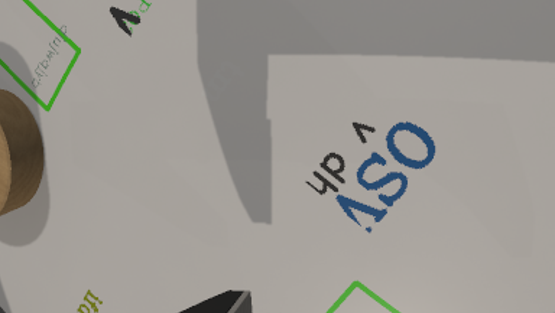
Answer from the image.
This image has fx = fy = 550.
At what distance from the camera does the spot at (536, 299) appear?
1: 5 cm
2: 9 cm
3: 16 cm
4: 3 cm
3
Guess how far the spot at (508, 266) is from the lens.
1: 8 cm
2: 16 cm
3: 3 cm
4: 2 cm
2
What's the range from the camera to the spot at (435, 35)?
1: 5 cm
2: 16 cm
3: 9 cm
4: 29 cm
2
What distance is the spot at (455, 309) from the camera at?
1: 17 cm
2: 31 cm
1
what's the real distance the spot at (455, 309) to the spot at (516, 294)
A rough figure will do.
2 cm
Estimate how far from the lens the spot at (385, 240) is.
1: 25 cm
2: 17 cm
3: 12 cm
2
